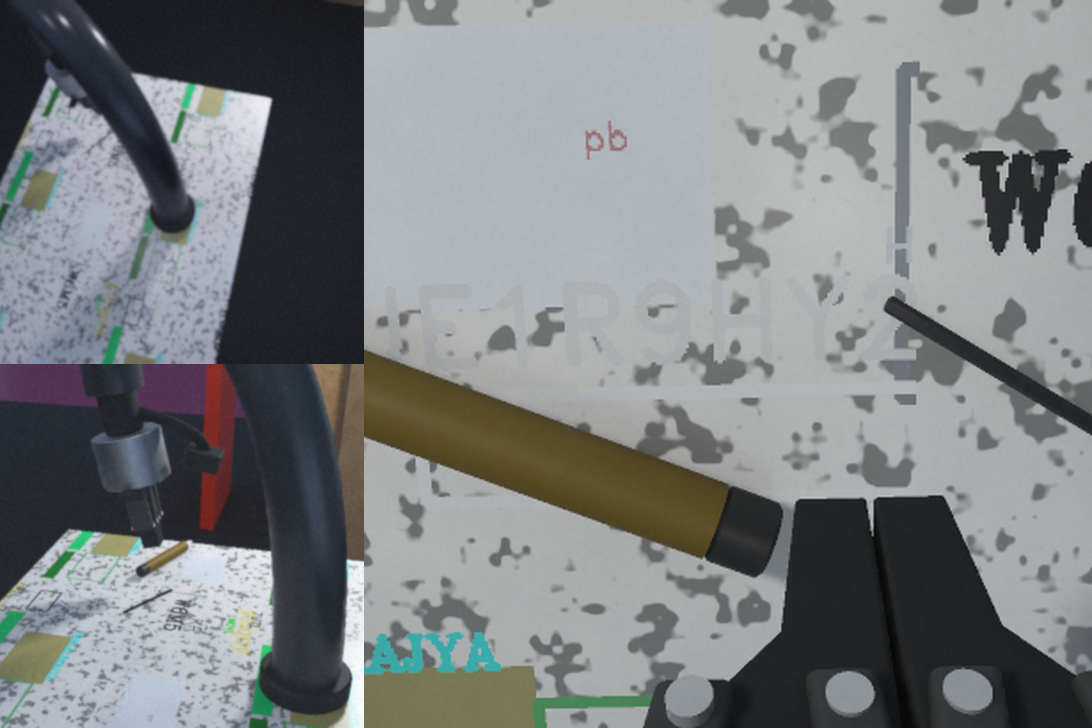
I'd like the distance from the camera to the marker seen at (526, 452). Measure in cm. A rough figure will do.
about 15 cm

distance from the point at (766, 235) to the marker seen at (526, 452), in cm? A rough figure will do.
about 6 cm

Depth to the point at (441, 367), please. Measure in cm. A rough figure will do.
about 17 cm

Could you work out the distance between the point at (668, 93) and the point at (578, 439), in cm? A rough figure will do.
about 7 cm

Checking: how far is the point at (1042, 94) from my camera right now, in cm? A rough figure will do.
about 14 cm

